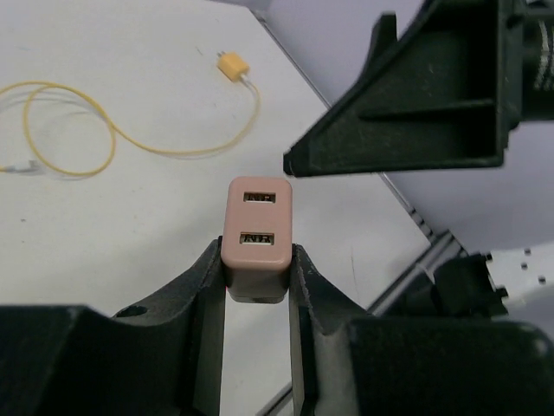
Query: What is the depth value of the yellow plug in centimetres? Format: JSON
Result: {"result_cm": 61}
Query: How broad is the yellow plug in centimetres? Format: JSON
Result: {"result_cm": 5}
